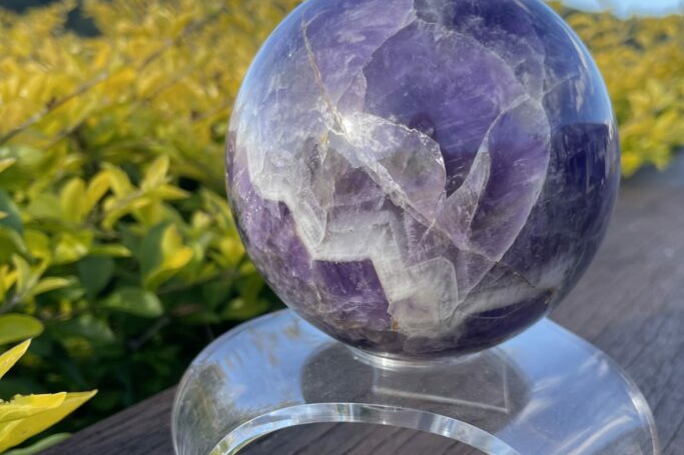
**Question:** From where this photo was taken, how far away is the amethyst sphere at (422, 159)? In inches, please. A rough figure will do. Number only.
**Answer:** 11

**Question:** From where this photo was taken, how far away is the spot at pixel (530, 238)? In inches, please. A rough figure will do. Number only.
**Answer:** 11

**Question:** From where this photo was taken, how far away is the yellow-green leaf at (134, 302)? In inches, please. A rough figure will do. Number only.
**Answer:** 14

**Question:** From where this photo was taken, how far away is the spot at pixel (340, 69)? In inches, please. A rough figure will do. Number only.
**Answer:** 11

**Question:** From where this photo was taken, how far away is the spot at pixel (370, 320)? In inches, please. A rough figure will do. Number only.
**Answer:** 11

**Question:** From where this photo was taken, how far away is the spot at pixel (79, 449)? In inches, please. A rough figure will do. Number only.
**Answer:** 13

